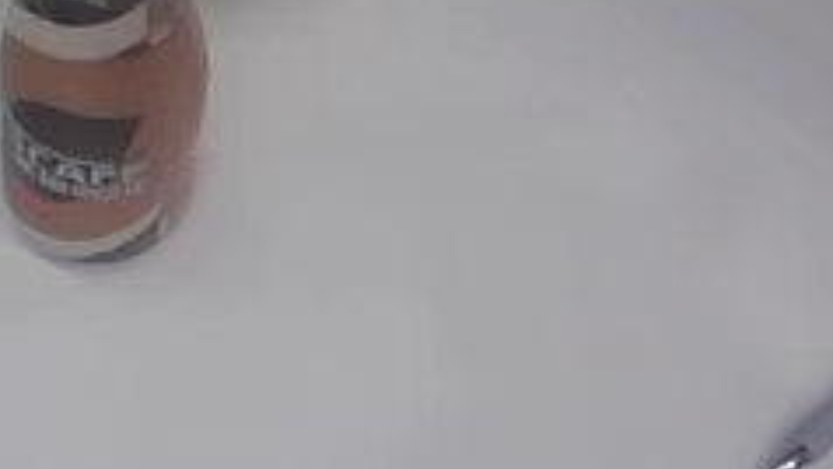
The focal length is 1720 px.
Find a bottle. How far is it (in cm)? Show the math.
Pixel: (106, 64)
Endpoints: (8, 26), (197, 26)
Apparent span = 197 − 8 = 189 px
True span ≈ 4.8 cm
Depth = focal length × true span / apparent span = 1720 × 4.8 / 189 = 43.7 cm
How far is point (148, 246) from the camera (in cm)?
52.5
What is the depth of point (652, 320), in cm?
53.9
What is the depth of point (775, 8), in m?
0.591
